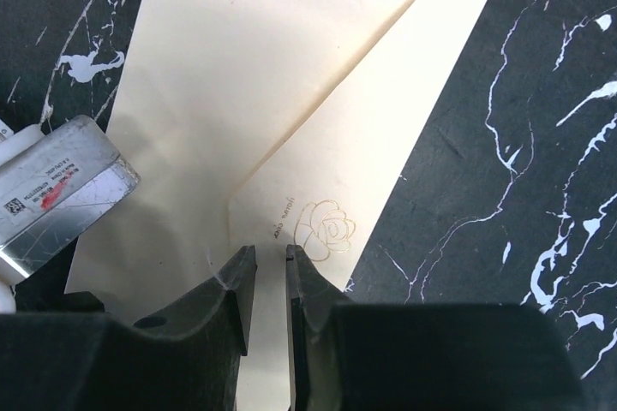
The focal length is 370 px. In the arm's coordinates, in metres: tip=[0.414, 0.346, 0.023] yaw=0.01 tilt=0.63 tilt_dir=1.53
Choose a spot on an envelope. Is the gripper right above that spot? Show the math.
Envelope: at (263, 184)
Spot straight below the gripper: (268, 250)
Offset right in the image ≈ -0.002 m
Offset up in the image ≈ 0.028 m
Image right, in the arm's axes = (cos(yaw), sin(yaw)) = (cos(0.01), sin(0.01)) = (1.000, 0.010)
Image up, in the arm's axes = (-sin(yaw), cos(yaw)) = (-0.010, 1.000)
Move = offset right × image right + offset up × image up = -0.002 × (1.000, 0.010) + 0.028 × (-0.010, 1.000) = (-0.002, 0.028) m
Target = tip + move = (0.414, 0.346) + (-0.002, 0.028) = (0.412, 0.374) m
Distance to move = √((-0.002)² + 0.028²) = 0.028 m
Lined up (within 0.02 m)? 0.028 ≥ 0.02, so no
